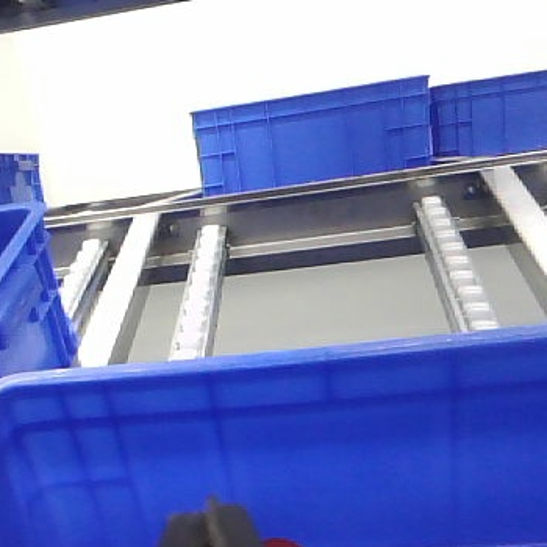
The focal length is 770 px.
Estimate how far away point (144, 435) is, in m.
0.483
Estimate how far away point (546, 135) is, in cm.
169.8
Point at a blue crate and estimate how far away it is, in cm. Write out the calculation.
Position in the image: (361, 128)
Endpoints: (199, 155), (429, 119)
Size in the image = sqrt((429 - 199)^2 + (155 - 119)^2) = 233 px
Physical size: about 42.3 cm
Depth = focal length * physical size / size in the image = 770 * 42.3 / 233 = 139.8 cm
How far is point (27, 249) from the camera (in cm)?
70.1
